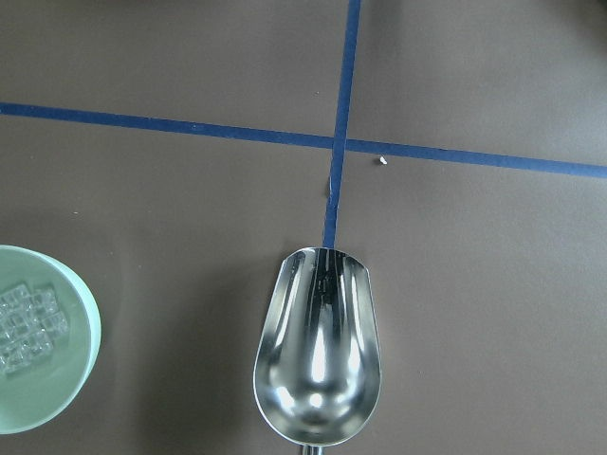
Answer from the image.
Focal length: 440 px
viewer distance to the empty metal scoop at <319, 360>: 35.2 cm.
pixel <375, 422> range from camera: 37.3 cm.
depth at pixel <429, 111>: 37.8 cm.
